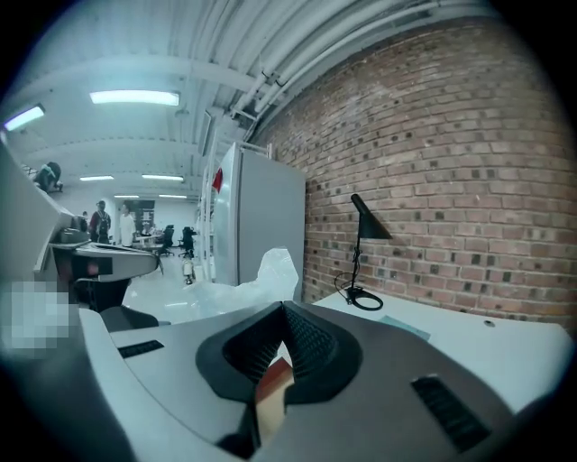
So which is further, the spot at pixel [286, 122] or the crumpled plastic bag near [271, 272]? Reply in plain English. The farther one is the spot at pixel [286, 122].
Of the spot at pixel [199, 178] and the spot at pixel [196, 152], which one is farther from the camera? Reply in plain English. That would be the spot at pixel [199, 178].
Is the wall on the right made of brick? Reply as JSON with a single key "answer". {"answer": "yes"}
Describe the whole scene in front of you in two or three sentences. Your gripper's dark, textured fingers are in the foreground, with a reddish and tan object visible between them and a crumpled translucent plastic item just beyond. To the right, a white table stands against a brick wall, and a tall grey cabinet-like unit is behind it. The background on the left is an open, bright room with people, chairs and ceiling lights.
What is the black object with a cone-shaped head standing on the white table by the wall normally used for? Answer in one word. Lighting
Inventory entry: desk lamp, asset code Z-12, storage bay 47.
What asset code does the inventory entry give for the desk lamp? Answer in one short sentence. The asset code is Z-12.
